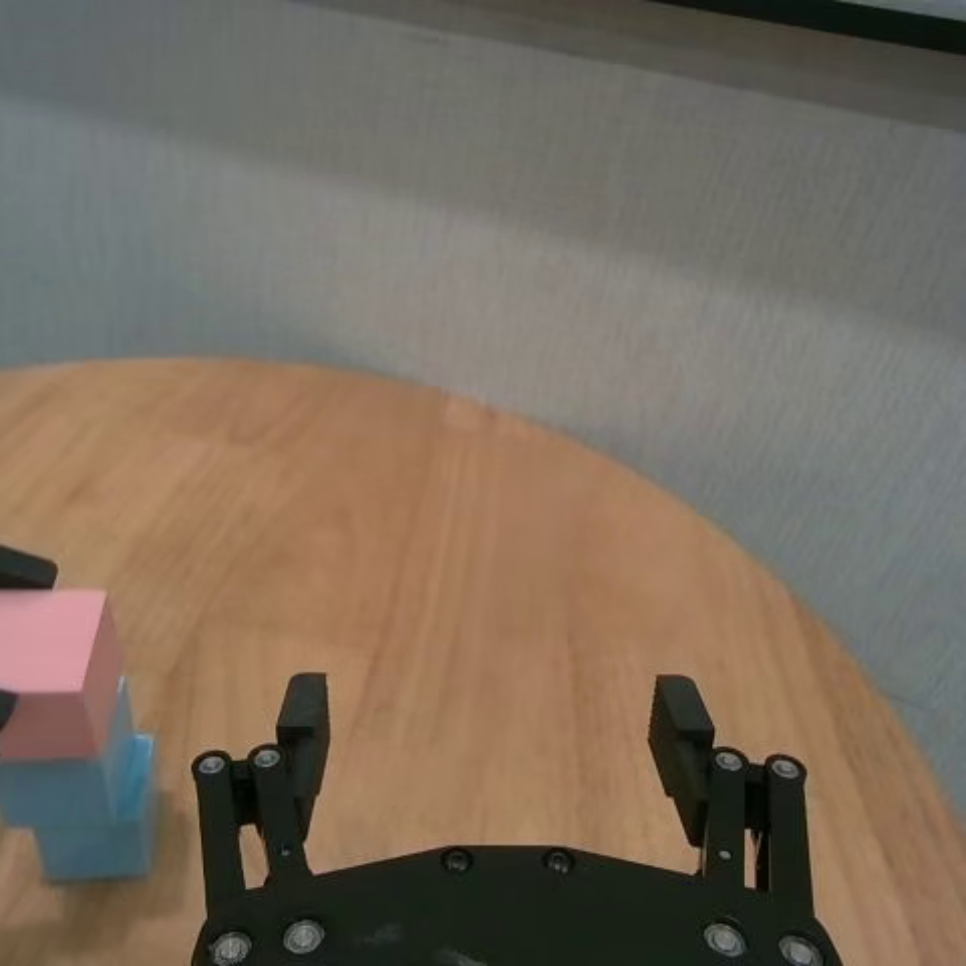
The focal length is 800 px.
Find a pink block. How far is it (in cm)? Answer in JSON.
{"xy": [43, 645], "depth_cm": 18.7}
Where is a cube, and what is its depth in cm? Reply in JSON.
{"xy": [39, 789], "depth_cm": 21.3}
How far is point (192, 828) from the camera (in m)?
0.260
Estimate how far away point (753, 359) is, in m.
0.444
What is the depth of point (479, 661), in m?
0.337
